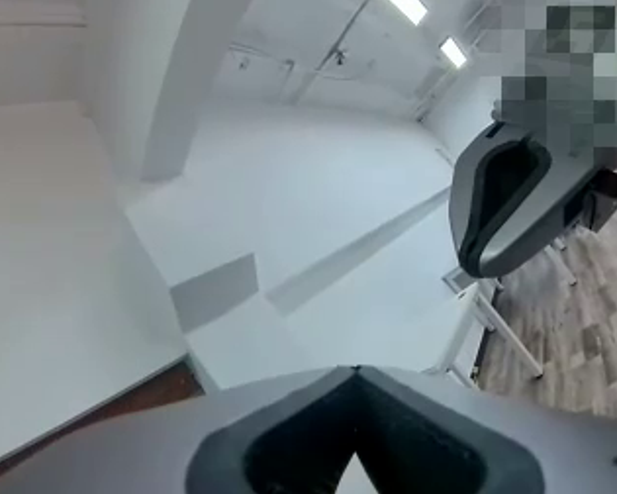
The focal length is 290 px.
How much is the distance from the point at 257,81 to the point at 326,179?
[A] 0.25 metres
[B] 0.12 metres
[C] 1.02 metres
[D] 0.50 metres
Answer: [C] 1.02 metres
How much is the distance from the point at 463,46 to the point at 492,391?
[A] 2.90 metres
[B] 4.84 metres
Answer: [B] 4.84 metres
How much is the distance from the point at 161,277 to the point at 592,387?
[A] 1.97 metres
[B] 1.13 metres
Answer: [A] 1.97 metres
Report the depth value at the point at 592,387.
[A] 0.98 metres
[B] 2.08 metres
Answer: [A] 0.98 metres
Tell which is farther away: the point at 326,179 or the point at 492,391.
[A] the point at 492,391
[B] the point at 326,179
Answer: [B] the point at 326,179
